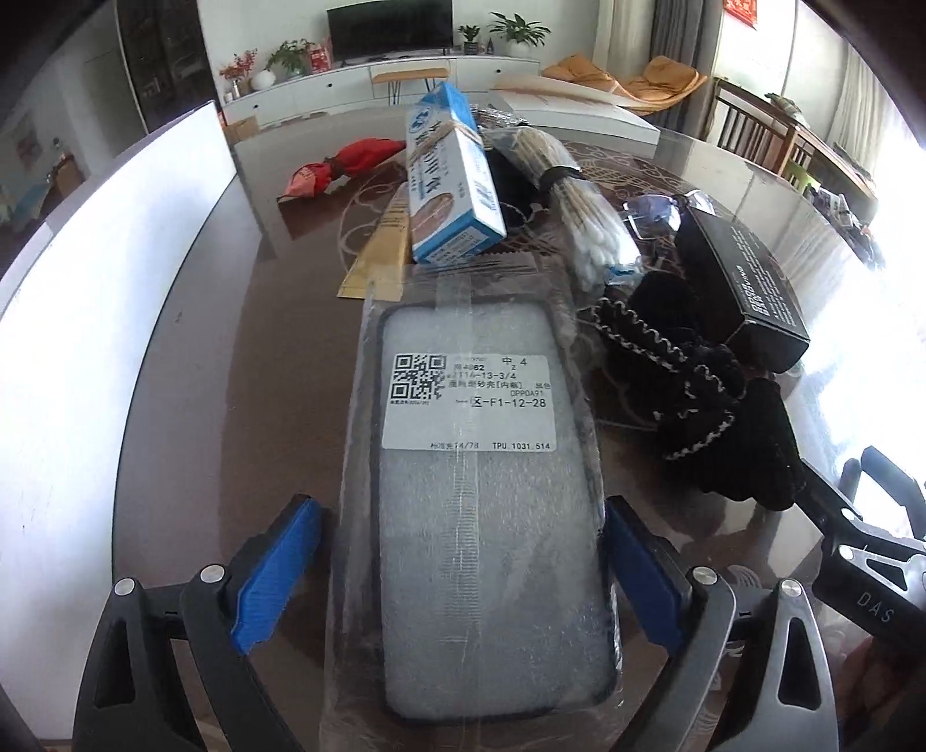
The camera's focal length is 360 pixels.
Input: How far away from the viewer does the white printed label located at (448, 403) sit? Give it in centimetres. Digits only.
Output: 12.1
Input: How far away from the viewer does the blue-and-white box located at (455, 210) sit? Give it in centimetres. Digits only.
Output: 13.9
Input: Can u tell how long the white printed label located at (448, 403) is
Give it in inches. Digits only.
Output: 2.2
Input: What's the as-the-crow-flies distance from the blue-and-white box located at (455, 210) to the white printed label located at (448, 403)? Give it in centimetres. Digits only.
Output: 8.6
